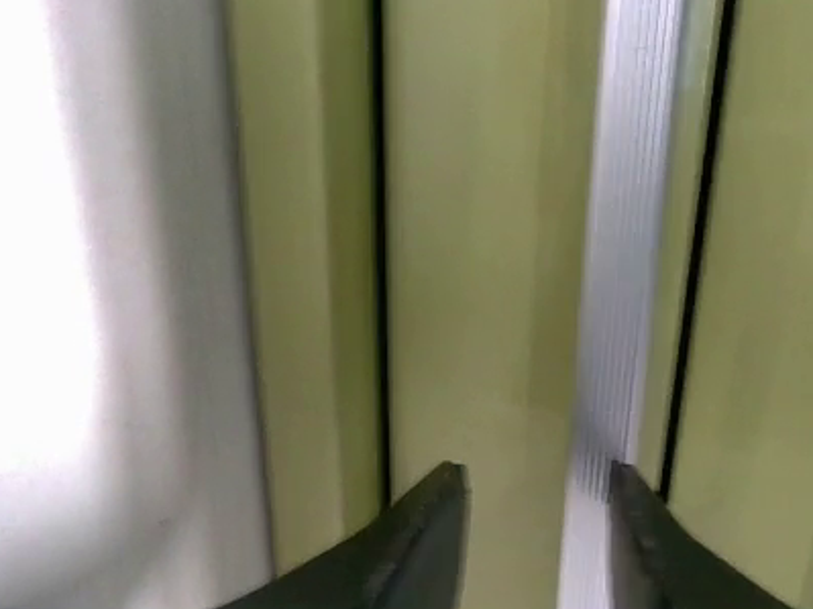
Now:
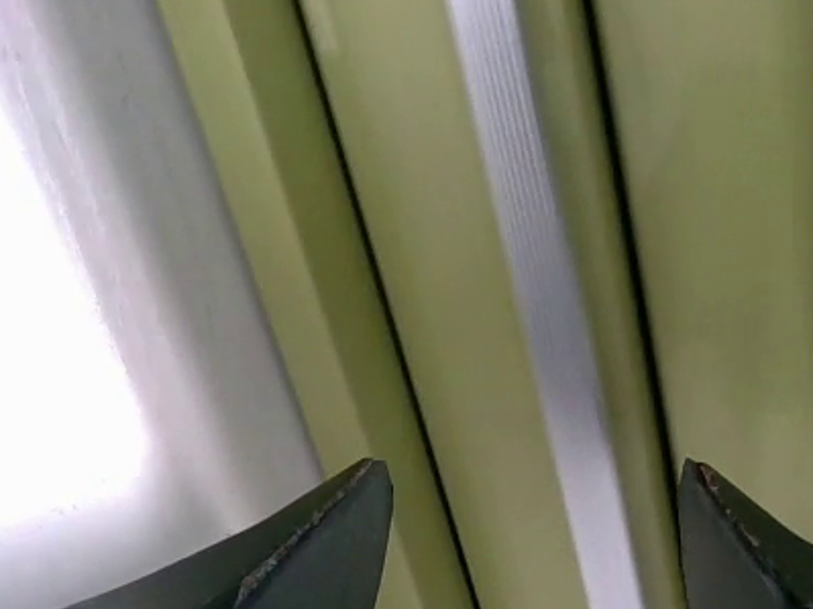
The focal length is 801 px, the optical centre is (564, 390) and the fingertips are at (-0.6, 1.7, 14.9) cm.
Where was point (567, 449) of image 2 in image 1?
[580, 470]
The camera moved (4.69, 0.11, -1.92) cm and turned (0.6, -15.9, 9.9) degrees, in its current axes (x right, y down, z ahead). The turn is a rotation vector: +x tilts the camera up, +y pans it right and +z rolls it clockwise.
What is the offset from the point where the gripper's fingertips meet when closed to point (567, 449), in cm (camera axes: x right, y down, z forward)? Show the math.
Match in image 1: (580, 470)
Lens distortion: small
Without the rotation = (580, 470) rotated by (-0.6, 15.9, -9.9) degrees = (824, 459)
Disparity in x = 824 - 567 = 257 px
Pixels from centre = 824 - 564 = 260 px
Depth = (focal length * move right - pixels from centre * move ahead) / disparity = (801 * 4.69 - 260 * (-1.92)) / 257 = (3756.69 - (-499.2)) / 257 = 4255.89 / 257 = 16.6 cm
Right of the camera = (x - centre x) * depth / focal length = (567 - 564) * 16.6 / 801 = 0.1 cm
Down from the camera = (y - centre y) * depth / focal length = (449 - 390) * 16.6 / 801 = 1.2 cm
From the fingertips = (right, down, depth) - fingertips = (0.1, 1.2, 16.6) - (-0.6, 1.7, 14.9) = (0.7, -0.5, 1.7) cm
Between the fingers? maybe
